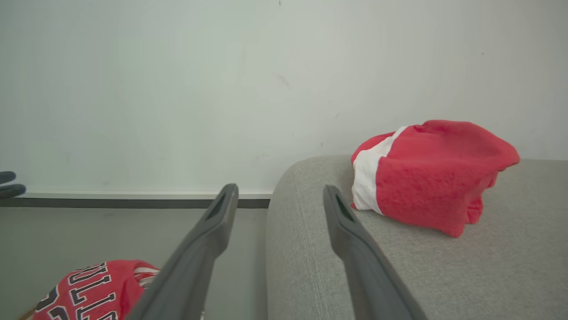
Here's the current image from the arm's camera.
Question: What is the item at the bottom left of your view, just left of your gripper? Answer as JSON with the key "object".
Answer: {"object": "red garment with lettering"}

Question: Find the distance between the spot at pixel (490,72) and the camera. (Unit: centimeters) Just the number.
Answer: 57.1

Question: Checking: how far is the sofa at (444,262) from my camera right now in centimeters? Just the number.
Answer: 20.6

Question: How long would a straight line from the sofa at (444,262) to the jersey at (92,288) be in centimeters? Just the number.
Answer: 50.8

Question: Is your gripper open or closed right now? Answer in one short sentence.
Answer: Your gripper is open.

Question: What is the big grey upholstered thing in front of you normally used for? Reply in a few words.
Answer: Sitting or lounging on

Question: The jersey at (92,288) vs the spot at pixel (213,148): is the first one farther from the camera? Answer yes or no.
Answer: no

